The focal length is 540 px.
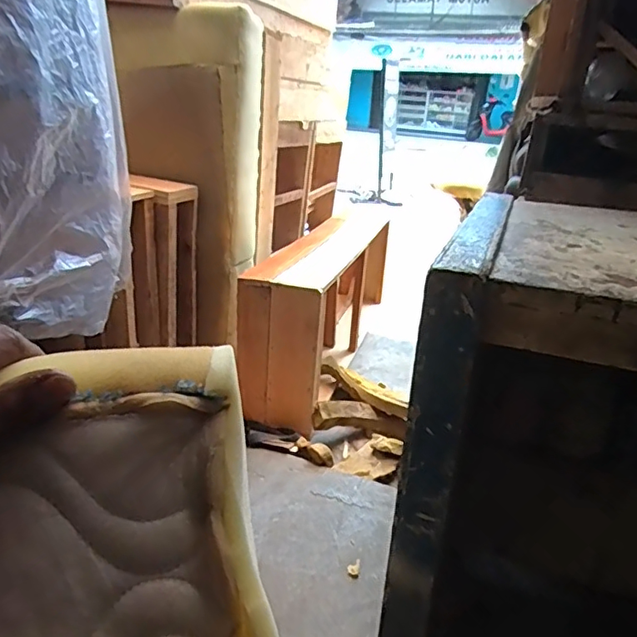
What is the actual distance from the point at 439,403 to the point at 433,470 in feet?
0.239

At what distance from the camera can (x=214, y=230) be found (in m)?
1.625

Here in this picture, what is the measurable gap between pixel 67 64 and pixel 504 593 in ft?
3.940

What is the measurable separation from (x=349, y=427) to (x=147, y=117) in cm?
104.9

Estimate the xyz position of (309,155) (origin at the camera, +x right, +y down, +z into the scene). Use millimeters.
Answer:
(-36, -676, 2246)

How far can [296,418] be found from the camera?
5.148ft

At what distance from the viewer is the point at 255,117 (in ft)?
5.288

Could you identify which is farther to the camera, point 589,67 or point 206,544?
point 589,67

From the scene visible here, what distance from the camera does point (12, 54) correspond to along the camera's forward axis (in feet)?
2.465

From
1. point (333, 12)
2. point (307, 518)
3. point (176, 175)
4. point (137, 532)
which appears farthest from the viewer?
point (333, 12)

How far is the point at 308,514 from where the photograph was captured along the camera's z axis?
3.833 feet

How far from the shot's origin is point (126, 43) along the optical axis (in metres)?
1.395

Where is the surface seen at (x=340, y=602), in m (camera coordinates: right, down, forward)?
(0.040, 0.513, 0.980)

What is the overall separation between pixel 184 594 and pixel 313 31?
88.56 inches

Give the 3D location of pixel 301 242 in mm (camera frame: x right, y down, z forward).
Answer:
(-60, -266, 1891)

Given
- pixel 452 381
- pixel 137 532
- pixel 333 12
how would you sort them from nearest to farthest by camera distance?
pixel 137 532, pixel 452 381, pixel 333 12

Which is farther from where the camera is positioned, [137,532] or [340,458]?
[340,458]

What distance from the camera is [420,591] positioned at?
0.582 meters

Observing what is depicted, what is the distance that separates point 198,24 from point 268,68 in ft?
0.886

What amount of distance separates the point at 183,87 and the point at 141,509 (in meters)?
1.413

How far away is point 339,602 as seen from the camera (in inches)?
38.58

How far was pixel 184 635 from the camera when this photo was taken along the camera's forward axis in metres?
0.262

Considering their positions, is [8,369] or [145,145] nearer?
[8,369]
